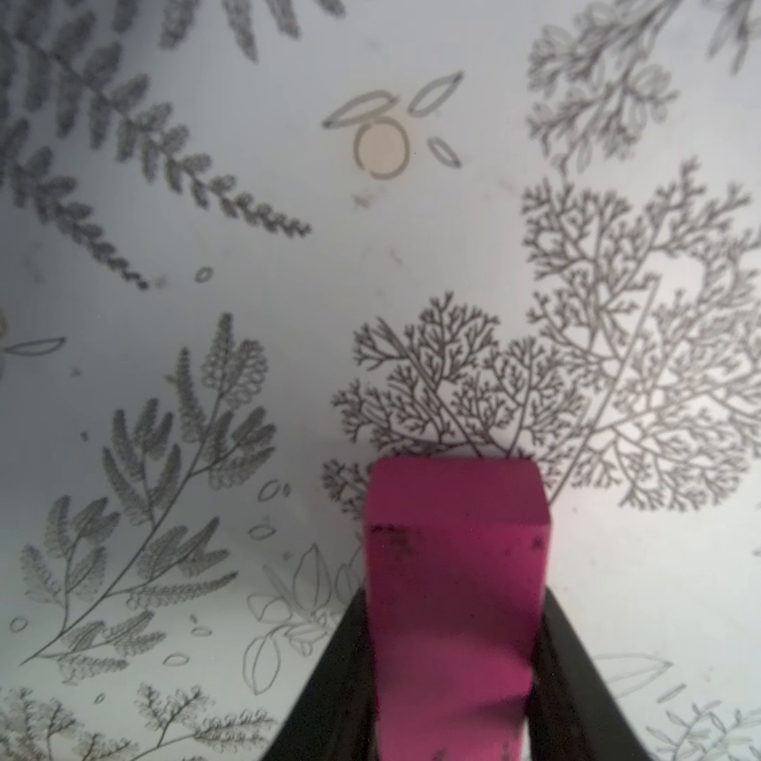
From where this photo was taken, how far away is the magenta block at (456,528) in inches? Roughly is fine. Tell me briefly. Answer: About 3 inches from the camera.
